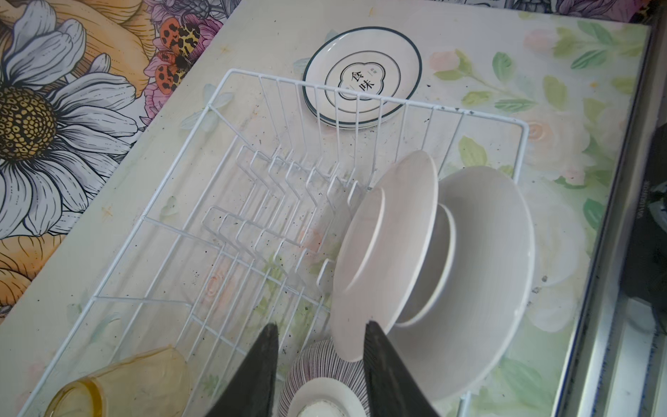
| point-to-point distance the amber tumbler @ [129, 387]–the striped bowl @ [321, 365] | 184 millimeters |
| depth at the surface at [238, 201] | 369 millimeters |
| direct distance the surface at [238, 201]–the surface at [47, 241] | 384 millimeters |
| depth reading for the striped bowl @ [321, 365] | 226 millimeters |
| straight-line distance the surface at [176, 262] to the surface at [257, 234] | 135 millimeters |
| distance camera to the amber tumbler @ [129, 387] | 223 millimeters |
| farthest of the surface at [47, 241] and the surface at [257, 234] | the surface at [47, 241] |
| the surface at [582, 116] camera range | 317 millimeters |
